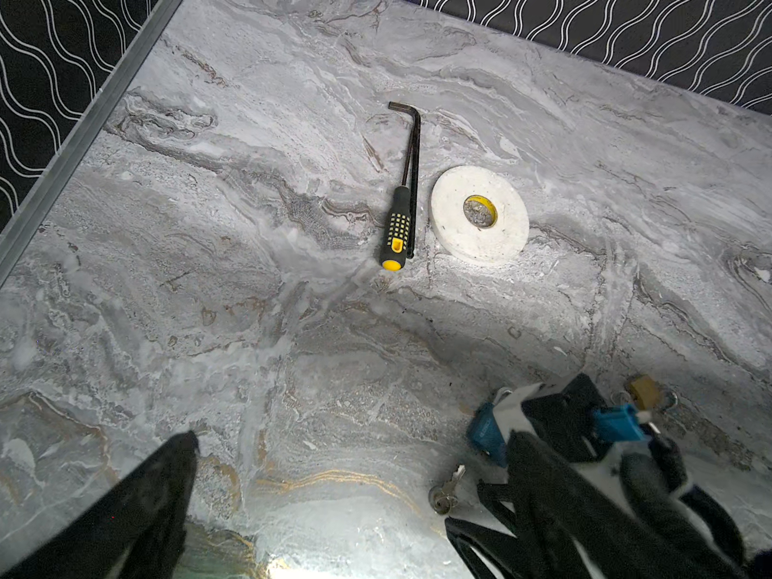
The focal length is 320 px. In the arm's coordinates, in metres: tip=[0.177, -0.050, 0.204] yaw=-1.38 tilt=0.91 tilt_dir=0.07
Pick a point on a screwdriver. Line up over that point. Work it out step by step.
Screwdriver: pixel (398, 246)
Where the gripper would land: (314, 440)
Offset right in the image ≈ 0.072 m
Offset up in the image ≈ 0.159 m
Image right, in the arm's axes = (cos(yaw), sin(yaw)) = (cos(-1.38), sin(-1.38)) = (0.190, -0.982)
Image up, in the arm's axes = (-sin(yaw), cos(yaw)) = (0.982, 0.190)
Move = offset right × image right + offset up × image up = 0.072 × (0.190, -0.982) + 0.159 × (0.982, 0.190) = (0.170, -0.040) m
Goal = tip + move = (0.177, -0.050) + (0.170, -0.040) = (0.347, -0.090) m
Length of the move = √(0.170² + (-0.040)²) = 0.175 m
Lined up already (within 0.02 m)? 0.175 ≥ 0.02, so no
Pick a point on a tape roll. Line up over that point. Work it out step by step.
Tape roll: pixel (485, 240)
Where the gripper would land: (314, 440)
Offset right in the image ≈ 0.178 m
Offset up in the image ≈ 0.185 m
Image right, in the arm's axes = (cos(yaw), sin(yaw)) = (cos(-1.38), sin(-1.38)) = (0.190, -0.982)
Image up, in the arm's axes = (-sin(yaw), cos(yaw)) = (0.982, 0.190)
Move = offset right × image right + offset up × image up = 0.178 × (0.190, -0.982) + 0.185 × (0.982, 0.190) = (0.215, -0.140) m
Goal = tip + move = (0.177, -0.050) + (0.215, -0.140) = (0.392, -0.190) m
Length of the move = √(0.215² + (-0.140)²) = 0.257 m
Lined up already (within 0.02 m)? 0.257 ≥ 0.02, so no
